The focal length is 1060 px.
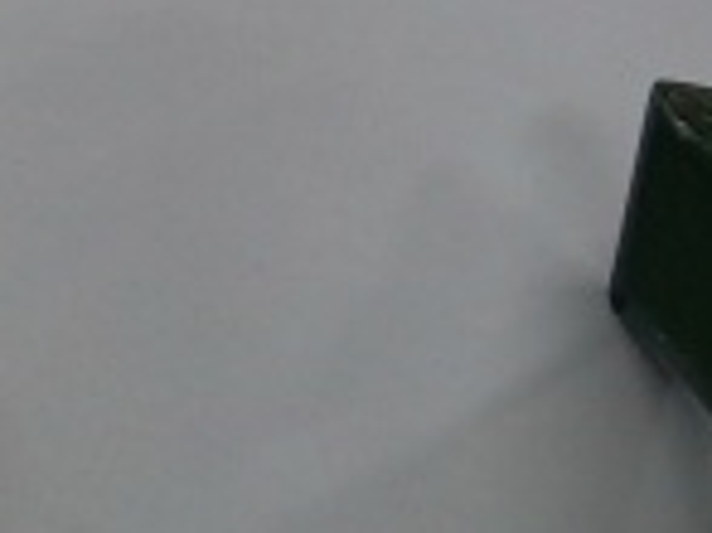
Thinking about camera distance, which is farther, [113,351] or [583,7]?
[583,7]

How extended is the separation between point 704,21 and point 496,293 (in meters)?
0.05

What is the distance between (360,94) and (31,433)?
5.3 cm

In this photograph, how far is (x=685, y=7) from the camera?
0.449ft

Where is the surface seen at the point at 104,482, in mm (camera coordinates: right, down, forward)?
(-23, 19, 94)

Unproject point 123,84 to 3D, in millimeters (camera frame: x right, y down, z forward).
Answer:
(-26, -20, 115)

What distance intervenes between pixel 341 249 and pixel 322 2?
0.03 m

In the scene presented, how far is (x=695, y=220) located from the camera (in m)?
0.09

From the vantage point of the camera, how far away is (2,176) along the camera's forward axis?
4.18 inches

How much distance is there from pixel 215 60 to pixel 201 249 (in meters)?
0.03

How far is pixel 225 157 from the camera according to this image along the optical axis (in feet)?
0.37

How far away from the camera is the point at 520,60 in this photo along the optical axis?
0.419ft

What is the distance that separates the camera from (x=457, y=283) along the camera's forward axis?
0.11 m

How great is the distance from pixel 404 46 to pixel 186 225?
0.04 meters

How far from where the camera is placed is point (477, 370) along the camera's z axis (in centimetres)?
10.7

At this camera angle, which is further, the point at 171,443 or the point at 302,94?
the point at 302,94

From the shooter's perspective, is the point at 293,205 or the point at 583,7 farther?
the point at 583,7

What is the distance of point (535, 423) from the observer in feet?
0.35

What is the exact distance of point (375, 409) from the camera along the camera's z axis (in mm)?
103

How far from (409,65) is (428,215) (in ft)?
0.07

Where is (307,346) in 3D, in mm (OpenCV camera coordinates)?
(-5, 8, 105)
